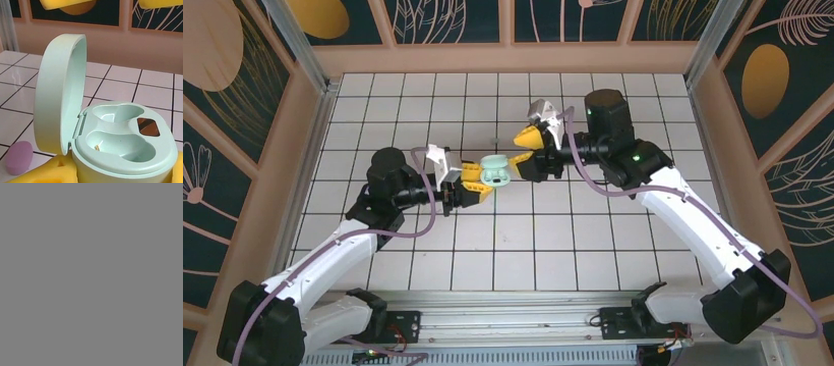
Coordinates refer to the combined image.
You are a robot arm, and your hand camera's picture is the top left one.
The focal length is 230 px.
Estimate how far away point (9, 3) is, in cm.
78.4
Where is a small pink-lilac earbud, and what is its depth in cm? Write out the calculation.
Position in the image: (19, 157)
Edge pixels: (5, 157), (32, 157)
Span in pixels = 32 − 5 = 27 px
Physical span ≈ 4.3 cm
Depth = focal length × physical span ÷ span in pixels = 230 × 4.3 ÷ 27 = 36.6 cm
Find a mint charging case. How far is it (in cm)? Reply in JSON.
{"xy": [124, 146], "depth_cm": 8.8}
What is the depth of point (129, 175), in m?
0.070
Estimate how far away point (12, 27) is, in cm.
81.8
